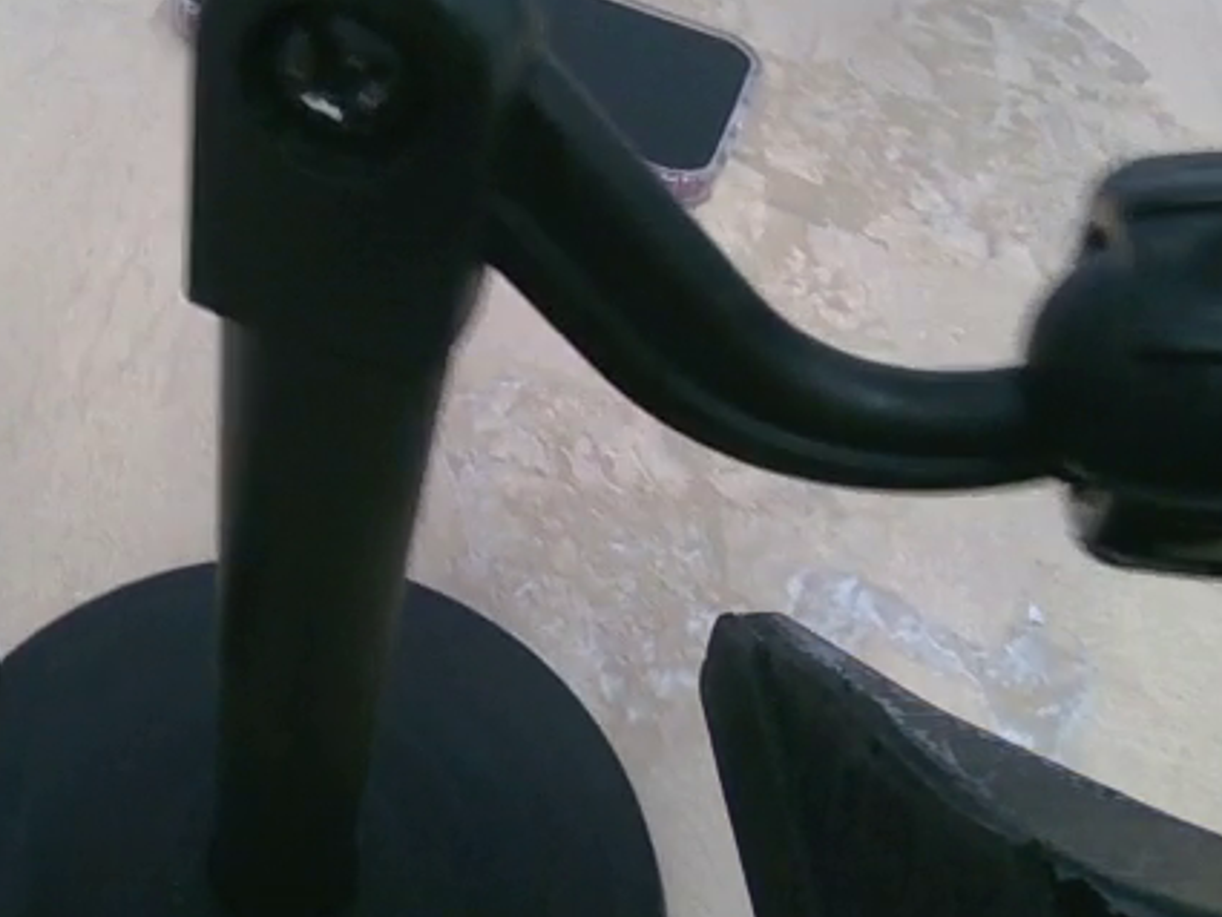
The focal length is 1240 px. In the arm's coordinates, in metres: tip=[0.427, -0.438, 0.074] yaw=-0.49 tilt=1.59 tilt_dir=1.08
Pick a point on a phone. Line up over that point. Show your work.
Phone: pixel (659, 67)
Where the gripper would land: (358, 788)
Error right in the picture ≈ 0.072 m
Error up in the picture ≈ 0.215 m
Picture right, in the arm's axes = (cos(yaw), sin(yaw)) = (cos(-0.49), sin(-0.49)) = (0.882, -0.471)
Picture up, in the arm's axes = (-sin(yaw), cos(yaw)) = (0.471, 0.882)
Move = error right × picture right + error up × picture up = 0.072 × (0.882, -0.471) + 0.215 × (0.471, 0.882) = (0.165, 0.156) m
Goal = tip + move = (0.427, -0.438) + (0.165, 0.156) = (0.592, -0.282) m
Distance to move = √(0.165² + 0.156²) = 0.227 m
Lined up before moving (within 0.02 m)? 0.227 ≥ 0.02, so no
